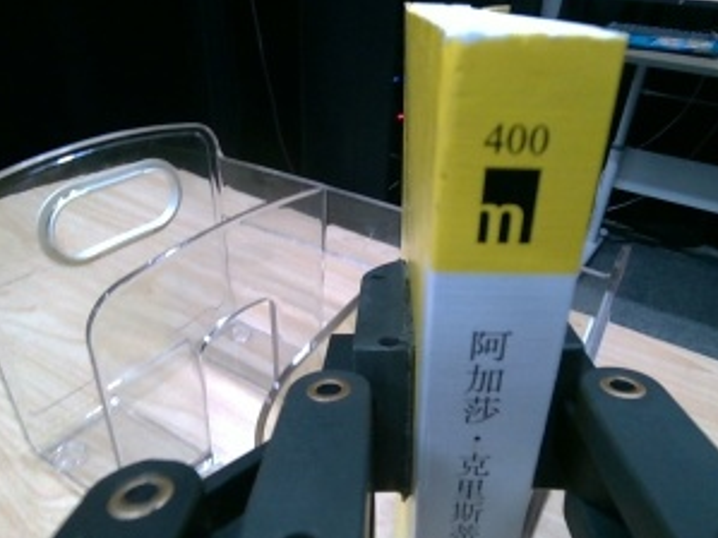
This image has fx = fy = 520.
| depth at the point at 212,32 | 1.36 m |
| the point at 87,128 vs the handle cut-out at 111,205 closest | The handle cut-out at 111,205 |
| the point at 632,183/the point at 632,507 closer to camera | The point at 632,507 |
